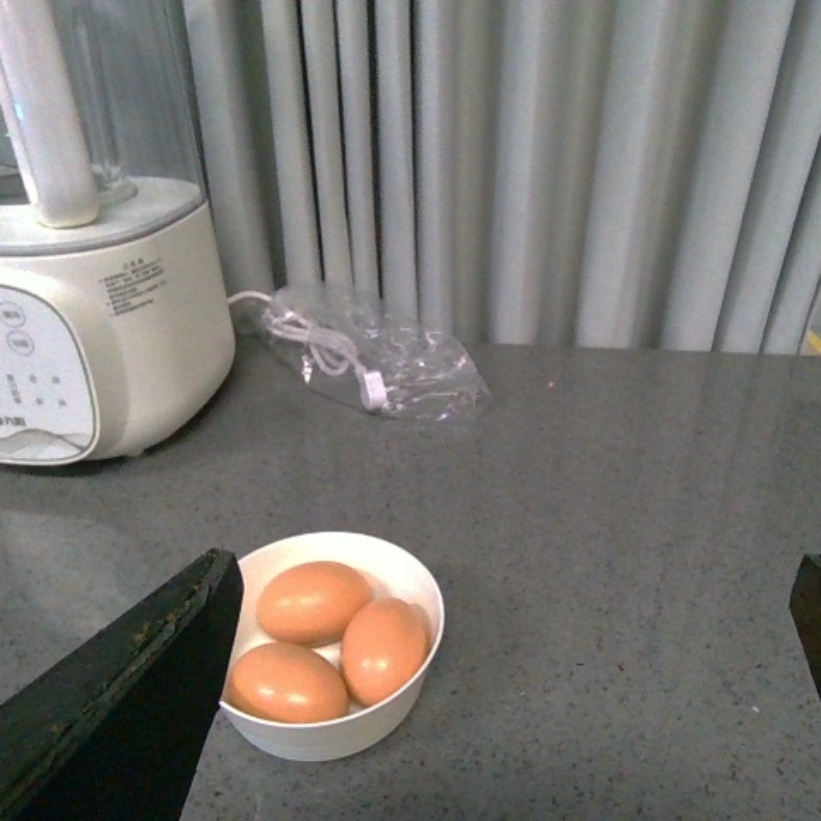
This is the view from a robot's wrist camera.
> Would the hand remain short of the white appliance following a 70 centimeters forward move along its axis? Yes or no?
No.
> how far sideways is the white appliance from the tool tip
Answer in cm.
24.6 centimeters to the left.
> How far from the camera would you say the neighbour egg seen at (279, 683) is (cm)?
29.7 centimeters.
